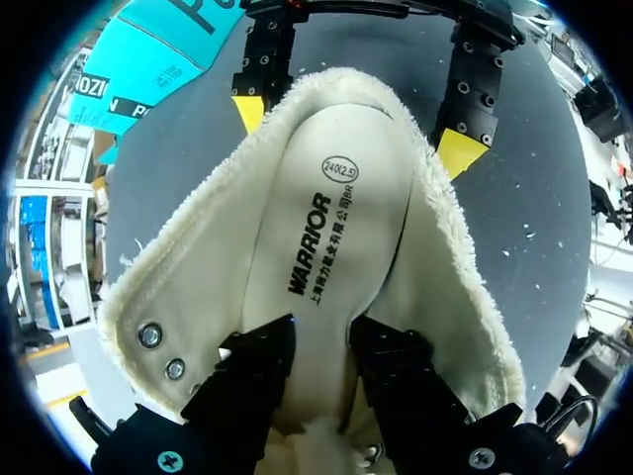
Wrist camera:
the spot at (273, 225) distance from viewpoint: 10.1cm
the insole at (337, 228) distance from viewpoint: 9.6cm
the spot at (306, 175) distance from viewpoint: 9.4cm
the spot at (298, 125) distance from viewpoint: 8.9cm
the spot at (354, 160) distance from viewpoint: 8.9cm
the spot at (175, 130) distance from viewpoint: 15.7cm
